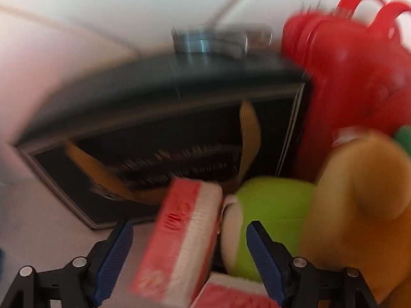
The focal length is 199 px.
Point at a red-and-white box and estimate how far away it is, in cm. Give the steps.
Location: (185, 243)
Opposite edges: (152, 229), (212, 252)
Size in the image = sqrt((212 - 152)**2 + (252 - 229)**2) = 64 px
Real size ~ 5.4 cm
Distance from the camera = focal length * real size / size in the image = 199 * 5.4 / 64 = 16.8 cm
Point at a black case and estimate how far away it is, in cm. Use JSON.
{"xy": [156, 98], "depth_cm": 13.8}
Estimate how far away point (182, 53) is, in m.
0.188
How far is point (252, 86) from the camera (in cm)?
14.0
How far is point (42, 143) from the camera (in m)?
0.142
